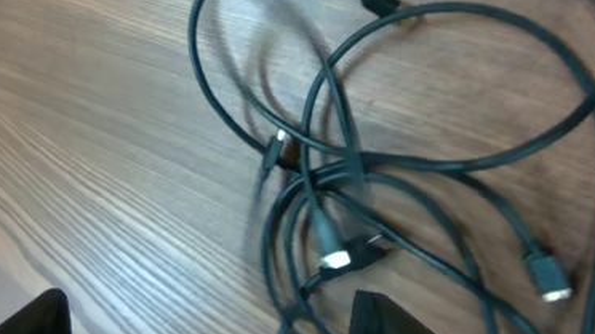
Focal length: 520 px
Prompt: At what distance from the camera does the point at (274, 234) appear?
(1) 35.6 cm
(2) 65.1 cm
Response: 1

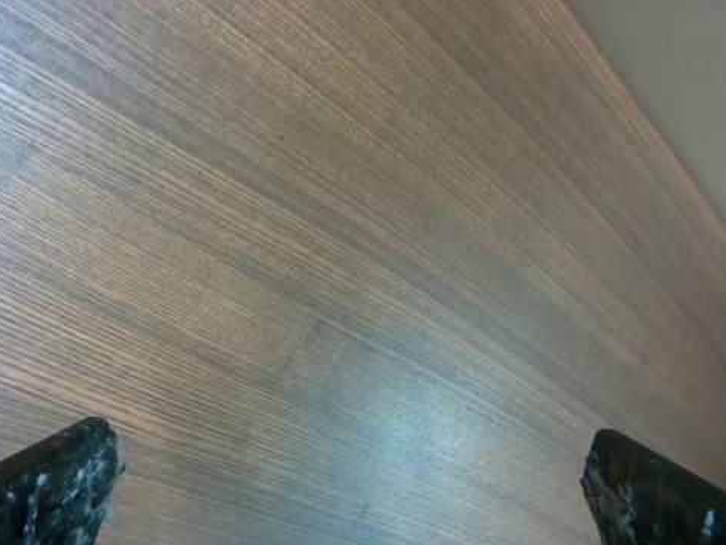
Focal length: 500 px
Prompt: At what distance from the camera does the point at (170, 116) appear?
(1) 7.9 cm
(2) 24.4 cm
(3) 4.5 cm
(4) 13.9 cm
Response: 2

